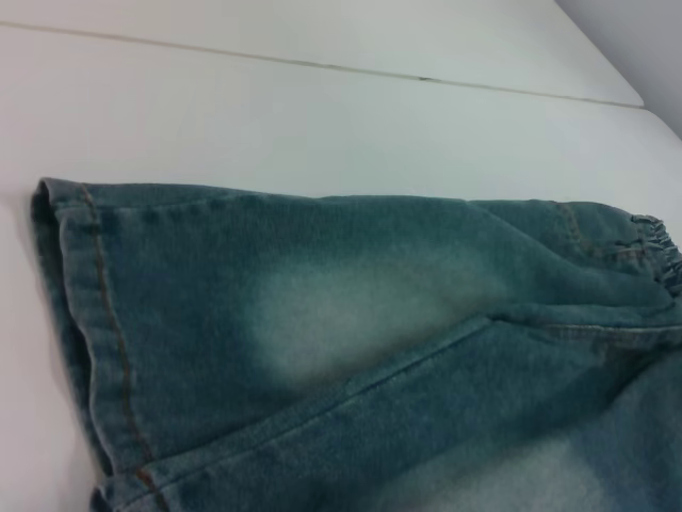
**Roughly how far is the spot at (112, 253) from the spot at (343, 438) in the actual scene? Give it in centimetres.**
About 13.0 cm, straight-line.

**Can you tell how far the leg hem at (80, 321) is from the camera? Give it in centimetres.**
Estimated at 26.2 cm.

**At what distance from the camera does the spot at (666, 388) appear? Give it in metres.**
The depth is 0.436 m.

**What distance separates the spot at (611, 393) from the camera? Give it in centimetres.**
Approximately 40.4 cm.

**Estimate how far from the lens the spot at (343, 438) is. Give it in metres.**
It's roughly 0.267 m from the lens.

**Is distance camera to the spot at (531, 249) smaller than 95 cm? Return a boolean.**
true

